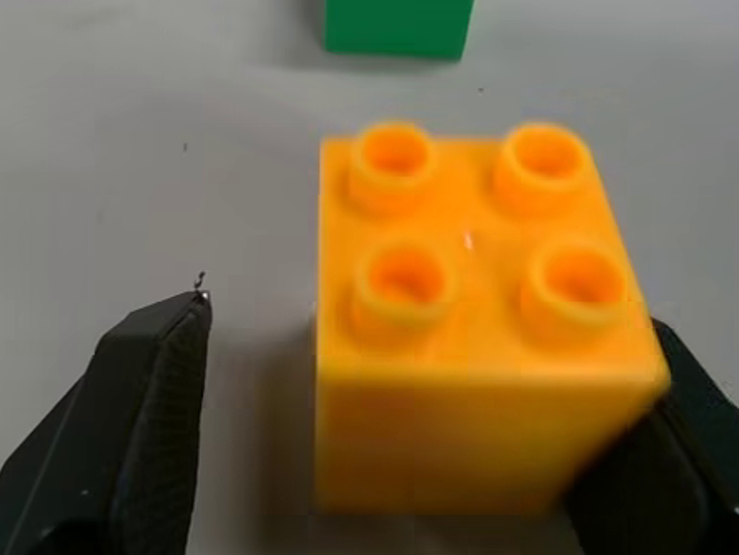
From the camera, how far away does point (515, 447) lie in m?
0.07

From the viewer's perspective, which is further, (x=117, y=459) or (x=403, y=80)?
(x=403, y=80)

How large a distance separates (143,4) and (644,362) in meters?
0.15

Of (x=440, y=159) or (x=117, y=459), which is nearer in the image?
(x=117, y=459)

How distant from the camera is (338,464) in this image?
0.07 meters

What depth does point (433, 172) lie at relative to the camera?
0.246ft

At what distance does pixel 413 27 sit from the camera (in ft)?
0.48

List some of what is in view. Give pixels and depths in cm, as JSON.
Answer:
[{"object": "orange-yellow cube", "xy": [475, 315], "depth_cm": 6.7}]

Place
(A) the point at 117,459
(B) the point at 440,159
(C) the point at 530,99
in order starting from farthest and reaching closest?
(C) the point at 530,99 → (B) the point at 440,159 → (A) the point at 117,459

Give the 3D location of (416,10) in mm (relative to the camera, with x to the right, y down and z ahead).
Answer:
(10, -57, 142)

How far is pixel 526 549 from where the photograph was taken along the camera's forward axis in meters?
0.09

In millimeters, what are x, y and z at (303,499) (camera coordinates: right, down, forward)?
(-9, 30, 88)

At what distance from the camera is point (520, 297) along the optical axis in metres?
0.07

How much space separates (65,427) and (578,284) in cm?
5.5

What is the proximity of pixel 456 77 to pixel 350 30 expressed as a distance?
26 millimetres

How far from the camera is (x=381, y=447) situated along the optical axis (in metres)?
0.07

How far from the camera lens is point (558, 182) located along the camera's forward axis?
76 millimetres
